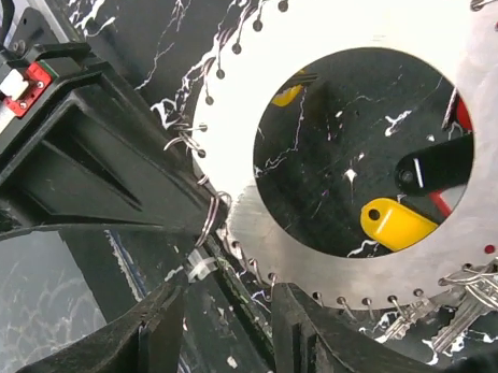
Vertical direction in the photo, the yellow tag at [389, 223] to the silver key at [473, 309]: down.
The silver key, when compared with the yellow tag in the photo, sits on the right.
